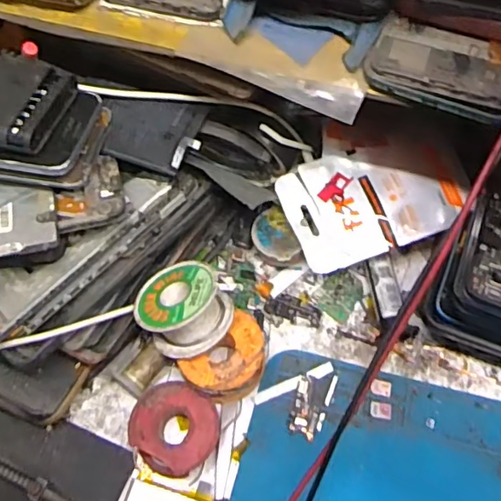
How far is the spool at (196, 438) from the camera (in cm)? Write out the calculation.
Edges: (176, 381), (176, 478)
Physical span ≈ 5.9 cm
Span in the image = 478 − 381 = 97 px
Focal length ≈ 530 px
Distance from the camera = focal length × physical span ÷ span in the image = 530 × 5.9 ÷ 97 = 32.2 cm
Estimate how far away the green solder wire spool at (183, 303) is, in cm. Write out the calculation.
Edges: (156, 273), (214, 346)
Physical span ≈ 5.7 cm
Span in the image = √((214 − 156)² + (346 − 273)²) = 93 px
Distance from the camera = focal length × physical span ÷ span in the image = 530 × 5.7 ÷ 93 = 32.5 cm
